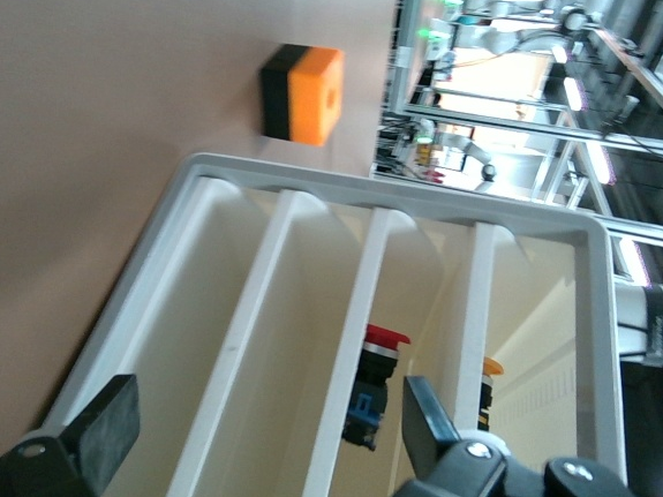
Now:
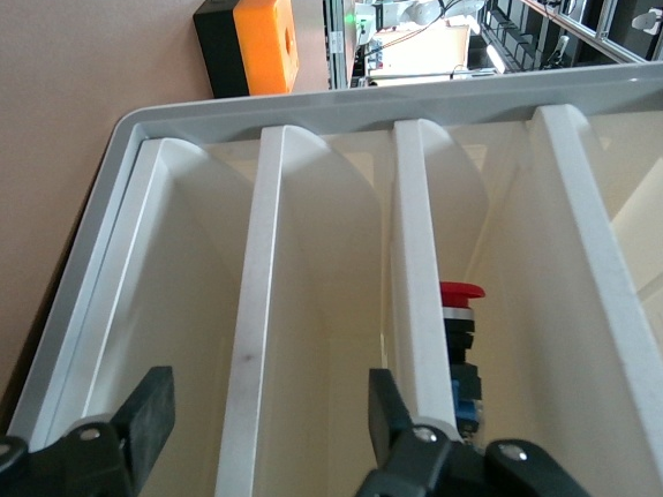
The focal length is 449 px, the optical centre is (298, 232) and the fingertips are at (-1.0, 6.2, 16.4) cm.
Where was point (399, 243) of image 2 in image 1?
[349, 297]
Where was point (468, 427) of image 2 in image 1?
[370, 429]
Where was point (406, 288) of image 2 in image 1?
[342, 329]
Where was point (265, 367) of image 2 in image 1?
[242, 359]
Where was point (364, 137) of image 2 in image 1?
[356, 209]
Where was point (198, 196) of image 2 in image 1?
[230, 219]
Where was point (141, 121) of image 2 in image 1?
[200, 163]
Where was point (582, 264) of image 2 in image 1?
[460, 343]
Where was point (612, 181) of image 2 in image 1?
[535, 283]
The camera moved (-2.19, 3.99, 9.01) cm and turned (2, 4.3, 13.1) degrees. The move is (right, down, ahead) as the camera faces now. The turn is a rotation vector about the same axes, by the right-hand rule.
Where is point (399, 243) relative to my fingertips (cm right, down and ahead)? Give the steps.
Same point in image 1: (349, 297)
Lens distortion: small
Corrected for the turn = (349, 297) rotated by (-2, -4.3, -13.1) degrees = (331, 303)
Parallax in x = 331 - 399 = -68 px
Pixels from centre = 331 - 298 = 33 px
Depth = (focal length × move right - pixels from centre × move ahead) / parallax = (449 × (-2.19) - 33 × 9.01) / (-68) = (-983.31 - 297.33) / (-68) = -1280.64 / (-68) = 18.8 cm
Right of the camera = (x - centre x) × depth / focal length = (399 - 298) × 18.8 / 449 = 4.2 cm
Down from the camera = (y - centre y) × depth / focal length = (243 - 232) × 18.8 / 449 = 0.5 cm
From the fingertips = (right, down, depth) - fingertips = (4.2, 0.5, 18.8) - (-1.0, 6.2, 16.4) = (5.2, -5.7, 2.4) cm
Between the fingers? no
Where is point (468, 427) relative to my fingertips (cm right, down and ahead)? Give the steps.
Same point in image 1: (370, 429)
Lens distortion: small
Corrected for the turn = (370, 429) rotated by (-2, -4.3, -13.1) degrees = (381, 427)
Parallax in x = 381 - 468 = -87 px
Pixels from centre = 381 - 298 = 83 px
Depth = (focal length × move right - pixels from centre × move ahead) / parallax = (449 × (-2.19) - 83 × 9.01) / (-87) = (-983.31 - 747.83) / (-87) = -1731.14 / (-87) = 19.9 cm
Right of the camera = (x - centre x) × depth / focal length = (468 - 298) × 19.9 / 449 = 7.5 cm
Down from the camera = (y - centre y) × depth / focal length = (427 - 232) × 19.9 / 449 = 8.6 cm
From the fingertips = (right, down, depth) - fingertips = (7.5, 8.6, 19.9) - (-1.0, 6.2, 16.4) = (8.5, 2.4, 3.5) cm
Between the fingers? no
